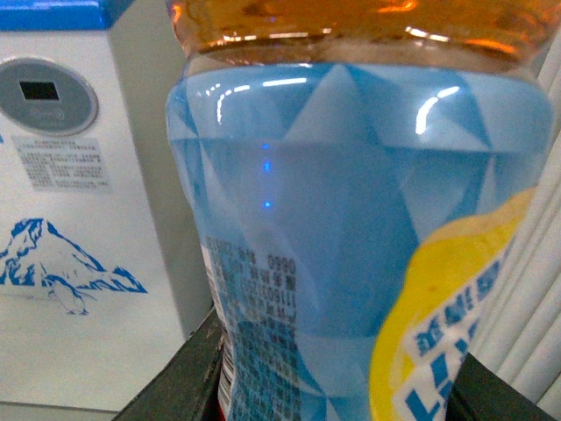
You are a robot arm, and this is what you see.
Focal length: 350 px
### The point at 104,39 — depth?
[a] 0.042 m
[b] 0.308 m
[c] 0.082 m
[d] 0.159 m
[b] 0.308 m

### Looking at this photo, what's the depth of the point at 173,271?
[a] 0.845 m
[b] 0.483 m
[b] 0.483 m

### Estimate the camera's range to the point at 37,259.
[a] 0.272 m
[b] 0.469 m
[b] 0.469 m

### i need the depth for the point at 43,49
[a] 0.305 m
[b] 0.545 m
[a] 0.305 m

